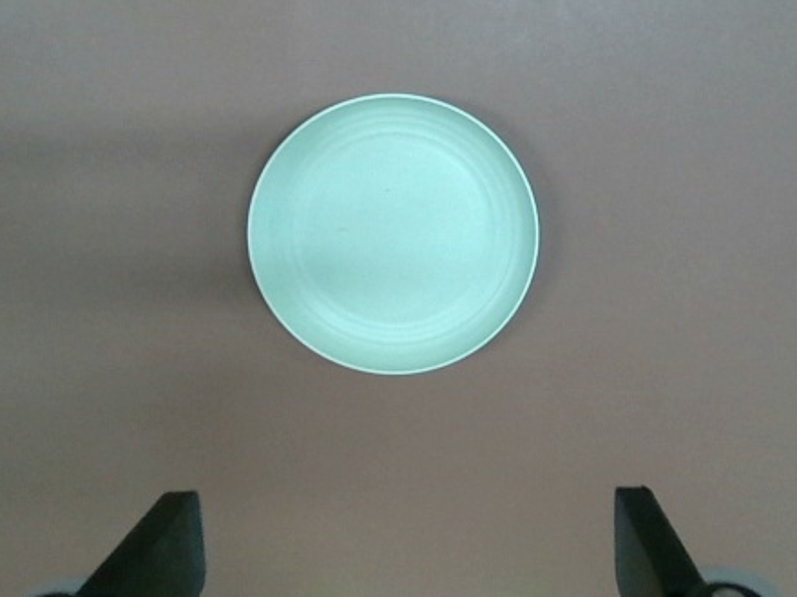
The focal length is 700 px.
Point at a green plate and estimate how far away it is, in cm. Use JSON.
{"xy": [397, 225], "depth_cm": 55.8}
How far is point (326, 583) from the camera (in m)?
0.658
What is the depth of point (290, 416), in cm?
60.7
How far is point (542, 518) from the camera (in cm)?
64.6
